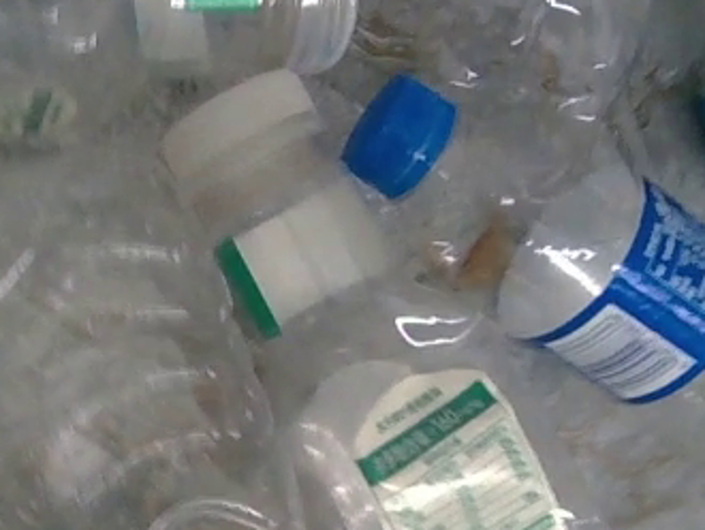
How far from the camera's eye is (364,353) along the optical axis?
20.5 cm

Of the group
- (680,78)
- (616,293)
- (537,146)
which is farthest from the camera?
(680,78)

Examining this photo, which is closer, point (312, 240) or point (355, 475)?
point (355, 475)

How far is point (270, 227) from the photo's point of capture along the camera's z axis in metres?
0.208

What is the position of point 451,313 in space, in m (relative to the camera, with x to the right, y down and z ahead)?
(0.024, 0.013, 0.216)

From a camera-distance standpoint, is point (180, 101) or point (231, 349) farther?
point (180, 101)

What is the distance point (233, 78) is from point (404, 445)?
0.327ft

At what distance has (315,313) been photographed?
8.21 inches

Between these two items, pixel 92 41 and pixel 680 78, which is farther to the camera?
pixel 680 78

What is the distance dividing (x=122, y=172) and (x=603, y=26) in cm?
14.2

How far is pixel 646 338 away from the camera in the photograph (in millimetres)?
237

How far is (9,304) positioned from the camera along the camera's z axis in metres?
0.210

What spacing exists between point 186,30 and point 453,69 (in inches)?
3.65

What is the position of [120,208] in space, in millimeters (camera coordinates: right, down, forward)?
(-63, -15, 225)

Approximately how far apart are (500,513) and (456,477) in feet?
0.055

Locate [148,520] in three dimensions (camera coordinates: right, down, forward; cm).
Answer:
(-4.1, 5.1, 16.2)

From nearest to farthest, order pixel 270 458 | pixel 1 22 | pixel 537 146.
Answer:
1. pixel 270 458
2. pixel 1 22
3. pixel 537 146

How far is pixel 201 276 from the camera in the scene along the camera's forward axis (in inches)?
7.48

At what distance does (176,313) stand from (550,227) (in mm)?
115

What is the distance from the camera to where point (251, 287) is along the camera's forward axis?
20.7cm

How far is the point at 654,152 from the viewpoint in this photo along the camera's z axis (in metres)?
0.323

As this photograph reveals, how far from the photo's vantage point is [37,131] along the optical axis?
200 mm

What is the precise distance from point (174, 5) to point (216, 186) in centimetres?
4.3
